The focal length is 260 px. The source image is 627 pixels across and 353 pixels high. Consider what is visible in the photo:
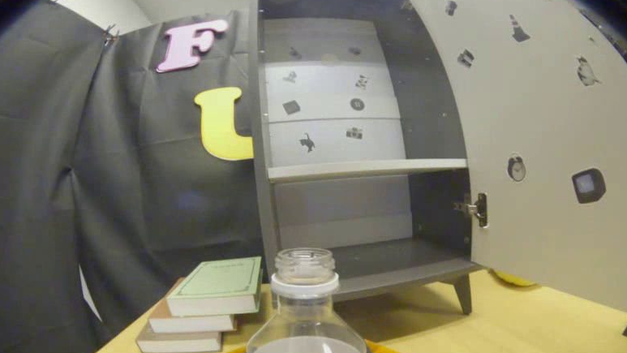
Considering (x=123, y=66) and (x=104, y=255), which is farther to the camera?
(x=123, y=66)

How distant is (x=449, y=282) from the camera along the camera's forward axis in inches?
16.42

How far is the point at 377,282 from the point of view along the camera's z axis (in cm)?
37.5

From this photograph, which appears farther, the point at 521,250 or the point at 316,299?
the point at 521,250

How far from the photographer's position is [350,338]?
9.5cm

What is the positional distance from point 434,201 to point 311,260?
544mm

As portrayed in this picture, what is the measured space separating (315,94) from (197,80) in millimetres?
522

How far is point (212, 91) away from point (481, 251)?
99.5cm

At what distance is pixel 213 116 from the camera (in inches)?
33.95

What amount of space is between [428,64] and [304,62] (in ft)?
1.23

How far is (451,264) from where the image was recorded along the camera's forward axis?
405 mm

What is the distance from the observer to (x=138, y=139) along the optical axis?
2.608 ft

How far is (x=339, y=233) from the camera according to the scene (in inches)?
25.86

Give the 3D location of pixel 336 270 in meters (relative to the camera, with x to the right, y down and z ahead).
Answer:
(0.045, 0.201, 0.460)

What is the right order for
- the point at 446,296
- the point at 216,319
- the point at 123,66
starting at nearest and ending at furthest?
1. the point at 216,319
2. the point at 446,296
3. the point at 123,66

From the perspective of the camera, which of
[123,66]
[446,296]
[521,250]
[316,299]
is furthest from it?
[123,66]

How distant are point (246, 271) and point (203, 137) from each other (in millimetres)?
548

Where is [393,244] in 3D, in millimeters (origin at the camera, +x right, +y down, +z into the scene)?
(205, 189, 608)

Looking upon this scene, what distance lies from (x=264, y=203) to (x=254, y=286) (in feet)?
0.72

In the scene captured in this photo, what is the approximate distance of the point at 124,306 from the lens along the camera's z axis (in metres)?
0.65

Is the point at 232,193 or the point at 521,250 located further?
the point at 232,193

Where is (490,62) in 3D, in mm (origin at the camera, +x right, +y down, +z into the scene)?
(285, -231, 312)

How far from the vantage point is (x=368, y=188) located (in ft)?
2.23
